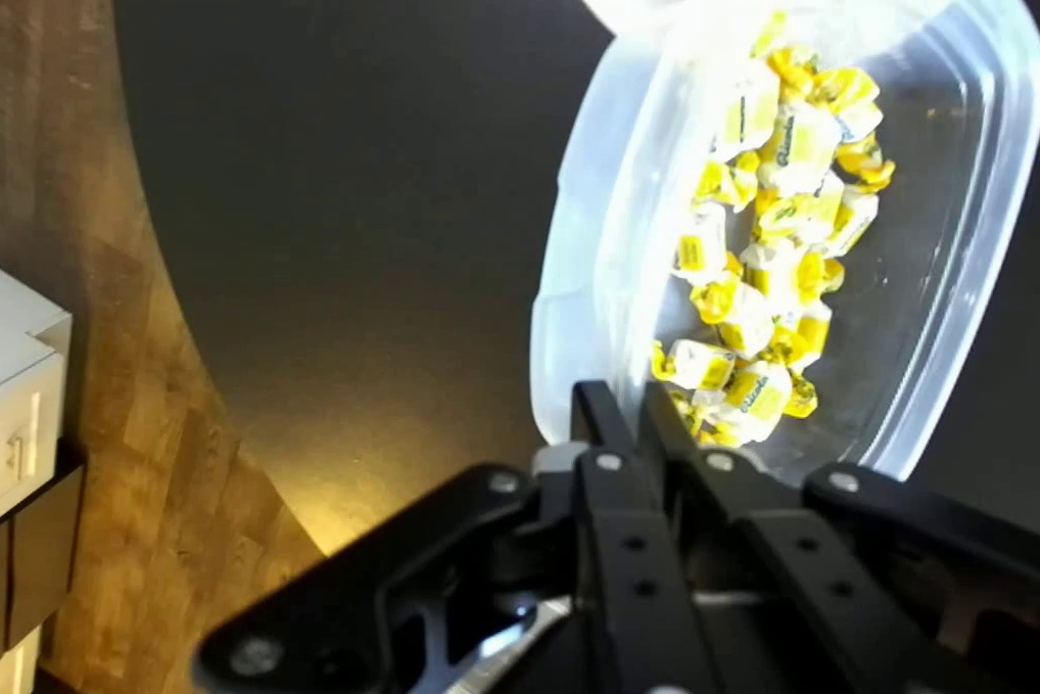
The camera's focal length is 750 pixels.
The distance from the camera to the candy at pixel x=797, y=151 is 8 in.
